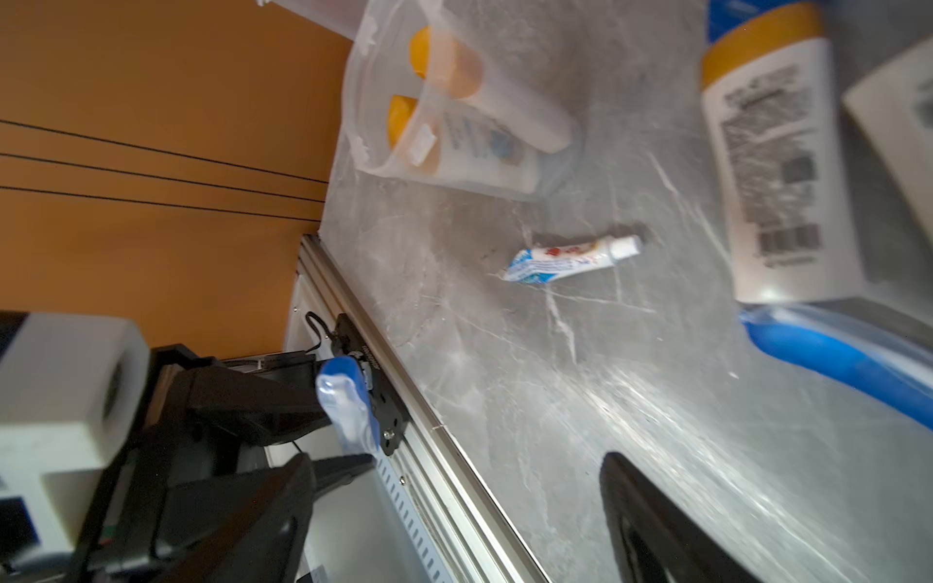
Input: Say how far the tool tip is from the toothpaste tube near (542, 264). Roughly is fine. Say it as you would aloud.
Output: one hundred sixty-three millimetres
